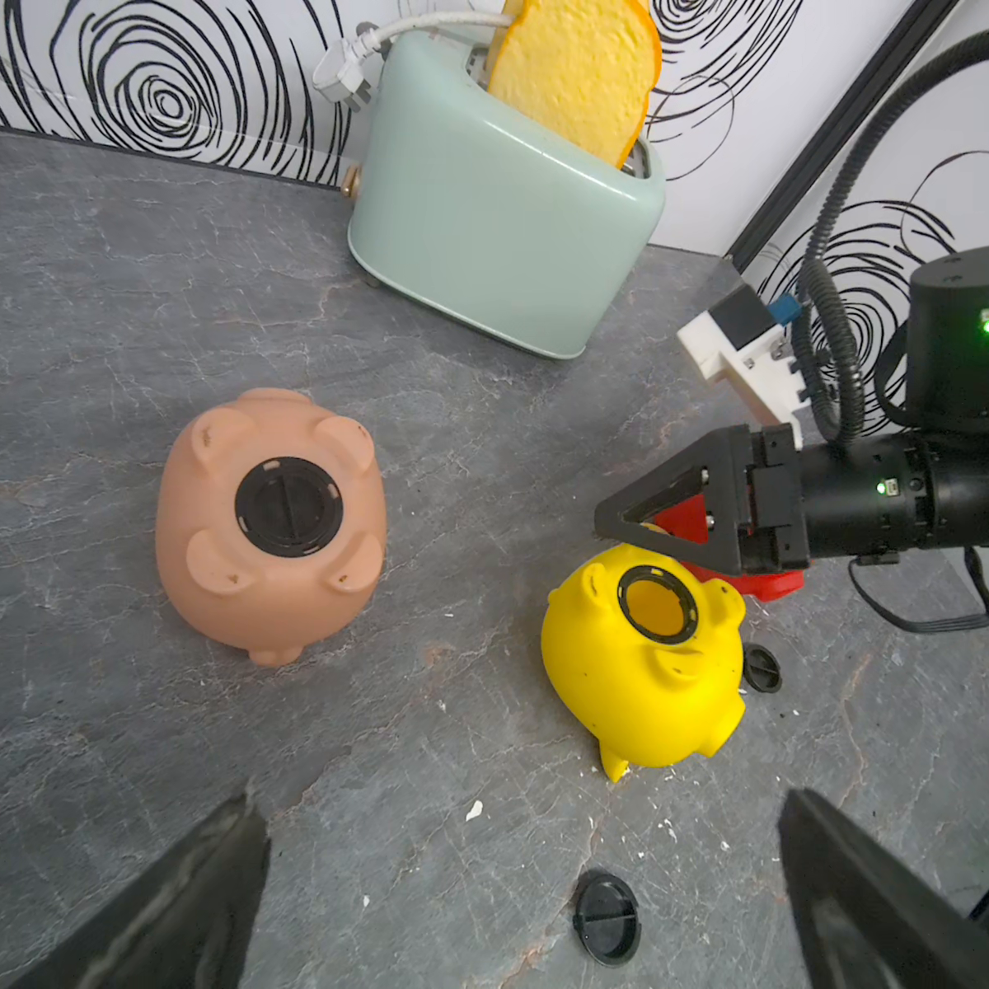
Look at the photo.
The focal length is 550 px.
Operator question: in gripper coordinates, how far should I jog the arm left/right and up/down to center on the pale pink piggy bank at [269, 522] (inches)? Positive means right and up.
-4.2, -1.1
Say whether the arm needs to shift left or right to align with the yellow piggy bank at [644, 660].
right
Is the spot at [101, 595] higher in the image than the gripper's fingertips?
yes
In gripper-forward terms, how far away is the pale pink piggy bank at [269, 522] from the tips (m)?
0.146
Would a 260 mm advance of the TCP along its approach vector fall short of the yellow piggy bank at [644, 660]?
no
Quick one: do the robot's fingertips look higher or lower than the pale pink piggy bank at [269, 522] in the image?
lower
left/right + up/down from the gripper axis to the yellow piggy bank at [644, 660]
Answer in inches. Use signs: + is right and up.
2.5, -4.1
